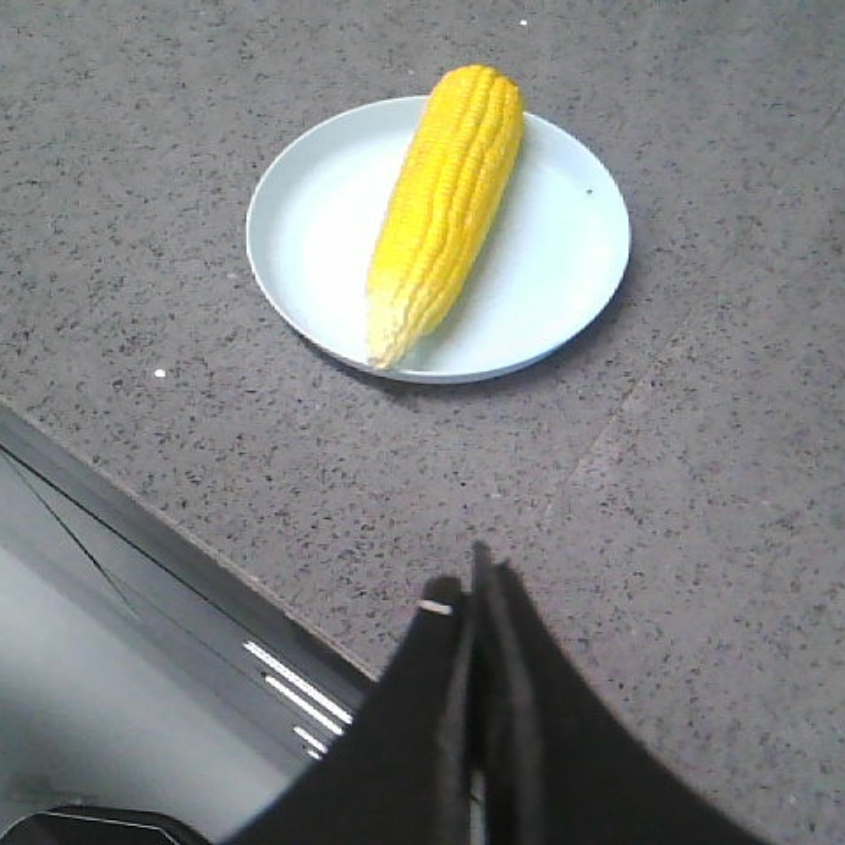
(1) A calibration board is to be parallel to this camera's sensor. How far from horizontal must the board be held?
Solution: about 32°
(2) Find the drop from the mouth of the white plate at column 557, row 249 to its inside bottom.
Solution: about 0.017 metres
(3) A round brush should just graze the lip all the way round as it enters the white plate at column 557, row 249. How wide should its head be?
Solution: about 0.176 metres
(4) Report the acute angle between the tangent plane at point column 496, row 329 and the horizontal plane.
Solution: about 3°
